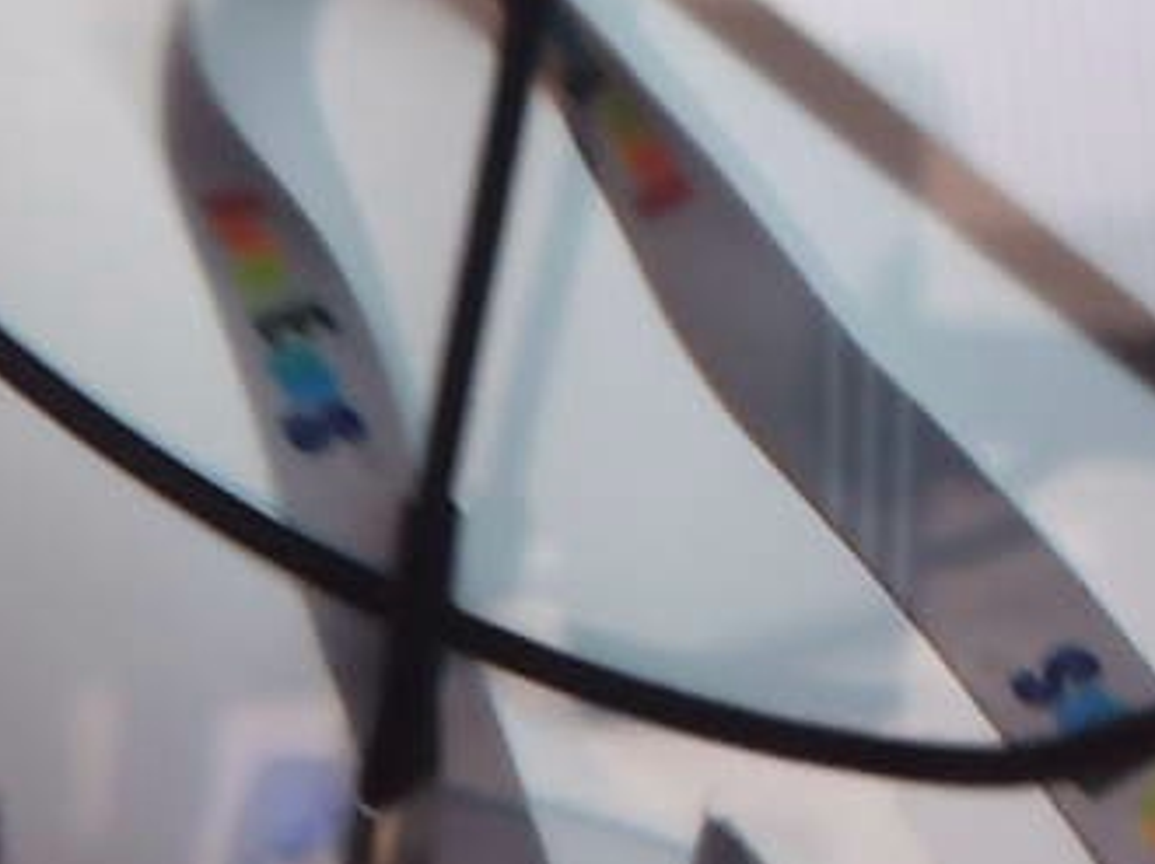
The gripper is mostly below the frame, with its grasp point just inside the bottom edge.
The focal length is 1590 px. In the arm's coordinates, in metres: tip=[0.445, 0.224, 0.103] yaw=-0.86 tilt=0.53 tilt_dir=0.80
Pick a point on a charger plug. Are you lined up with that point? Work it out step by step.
Charger plug: pixel (383, 722)
Going straight down, the gripper lands at: (429, 603)
Error right in the image ≈ -0.004 m
Error up in the image ≈ -0.011 m
Image right, in the arm's axes = (cos(yaw), sin(yaw)) = (cos(-0.86), sin(-0.86)) = (0.652, -0.758)
Image up, in the arm's axes = (-sin(yaw), cos(yaw)) = (0.758, 0.652)
Move = error right × image right + error up × image up = -0.004 × (0.652, -0.758) + (-0.011) × (0.758, 0.652) = (-0.011, -0.004) m
New position = tip + move = (0.445, 0.224) + (-0.011, -0.004) = (0.434, 0.220) m
Length of the move = √((-0.011)² + (-0.004)²) = 0.012 m
Lined up (within 0.02 m)? 0.012 < 0.02, so yes
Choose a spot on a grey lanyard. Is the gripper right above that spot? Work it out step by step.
Grey lanyard: pixel (890, 533)
Going straight down, the gripper lands at: (429, 603)
Error right in the image ≈ 0.043 m
Error up in the image ≈ 0.007 m
Image right, in the arm's axes = (cos(yaw), sin(yaw)) = (cos(-0.86), sin(-0.86)) = (0.652, -0.758)
Image up, in the arm's axes = (-sin(yaw), cos(yaw)) = (0.758, 0.652)
Move = error right × image right + error up × image up = 0.043 × (0.652, -0.758) + 0.007 × (0.758, 0.652) = (0.033, -0.028) m
New position = tip + move = (0.445, 0.224) + (0.033, -0.028) = (0.478, 0.196) m
Length of the move = √(0.033² + (-0.028)²) = 0.043 m
Lined up (within 0.02 m)? 0.043 ≥ 0.02, so no
